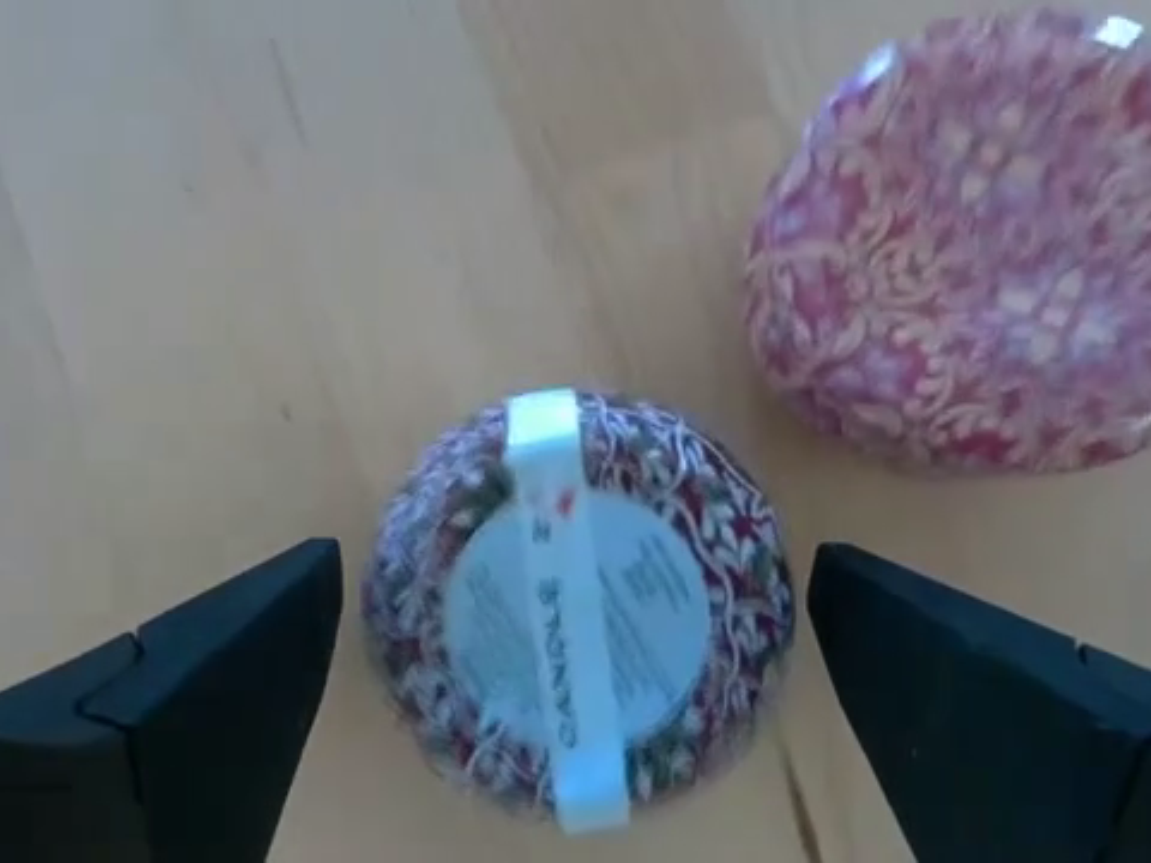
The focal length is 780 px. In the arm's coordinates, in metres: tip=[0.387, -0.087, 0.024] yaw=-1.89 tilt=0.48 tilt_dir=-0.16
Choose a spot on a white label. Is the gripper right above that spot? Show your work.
White label: at (581, 598)
Where the gripper would land: (572, 574)
Offset right in the picture ≈ 0.002 m
Offset up in the picture ≈ -0.002 m
Picture right, in the arm's axes = (cos(yaw), sin(yaw)) = (cos(-1.89), sin(-1.89)) = (-0.314, -0.949)
Picture up, in the arm's axes = (-sin(yaw), cos(yaw)) = (0.949, -0.314)
Move = offset right × picture right + offset up × picture up = 0.002 × (-0.314, -0.949) + (-0.002) × (0.949, -0.314) = (-0.003, -0.001) m
Target = tip + move = (0.387, -0.087) + (-0.003, -0.001) = (0.384, -0.088) m
Distance to move = √((-0.003)² + (-0.001)²) = 0.003 m
Lined up (within 0.02 m)? 0.003 < 0.02, so yes
